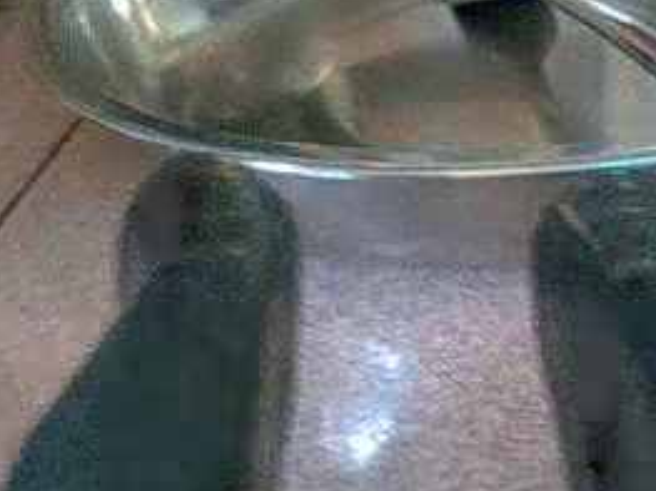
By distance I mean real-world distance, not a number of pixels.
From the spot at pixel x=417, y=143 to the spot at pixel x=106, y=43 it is 2.7 inches.
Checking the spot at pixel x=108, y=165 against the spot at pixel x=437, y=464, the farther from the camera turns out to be the spot at pixel x=108, y=165.
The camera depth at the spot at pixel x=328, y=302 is 6.2 inches.
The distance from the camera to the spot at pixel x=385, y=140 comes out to 8.0 inches.
